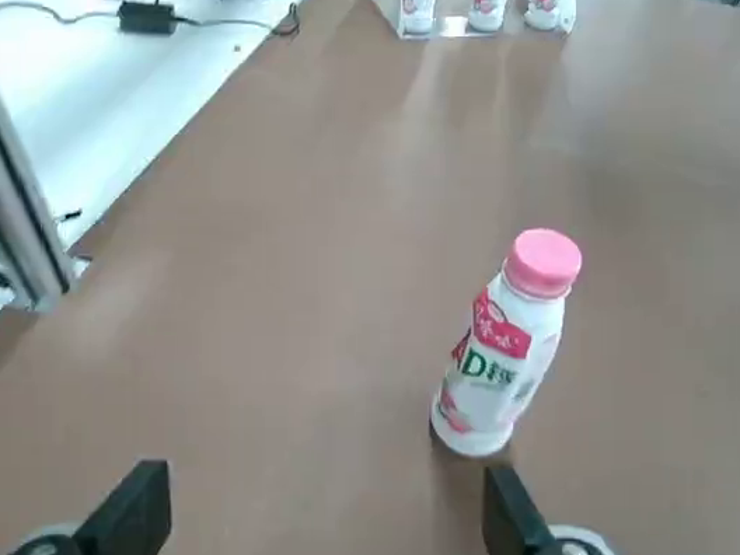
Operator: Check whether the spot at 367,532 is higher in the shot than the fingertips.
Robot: No
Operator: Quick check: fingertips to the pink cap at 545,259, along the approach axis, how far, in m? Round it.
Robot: 0.16 meters
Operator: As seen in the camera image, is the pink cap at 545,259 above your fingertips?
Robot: Yes
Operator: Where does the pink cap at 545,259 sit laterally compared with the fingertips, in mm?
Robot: Right by 111 millimeters
